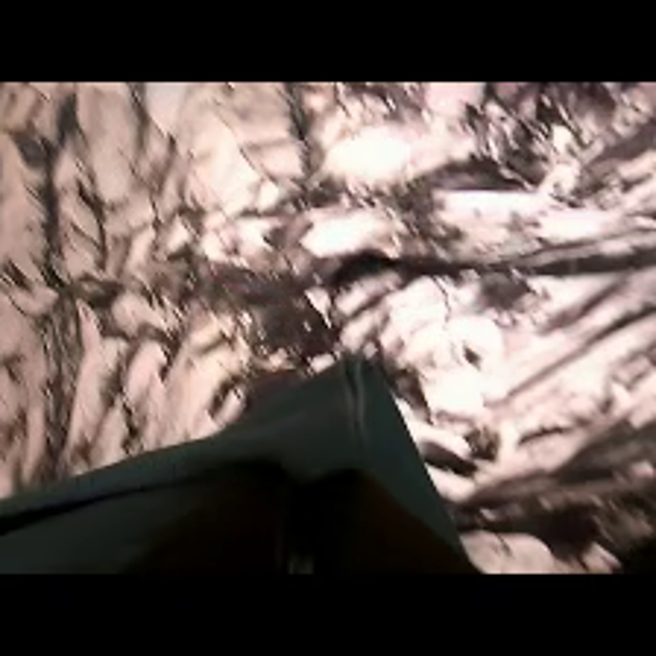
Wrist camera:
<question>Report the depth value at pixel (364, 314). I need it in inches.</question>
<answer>The camera is 9.6 inches from pixel (364, 314).</answer>
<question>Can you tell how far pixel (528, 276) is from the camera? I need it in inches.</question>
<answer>Roughly 8.9 inches from the viewpoint.</answer>
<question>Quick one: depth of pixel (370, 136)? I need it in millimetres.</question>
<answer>Pixel (370, 136) sits about 236 millimetres away.</answer>
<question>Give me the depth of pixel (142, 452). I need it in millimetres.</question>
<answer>It's roughly 276 millimetres from the lens.</answer>
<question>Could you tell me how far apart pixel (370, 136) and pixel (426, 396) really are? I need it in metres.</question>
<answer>I'd say 0.094 metres.</answer>
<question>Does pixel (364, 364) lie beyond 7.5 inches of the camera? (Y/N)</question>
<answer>Y</answer>
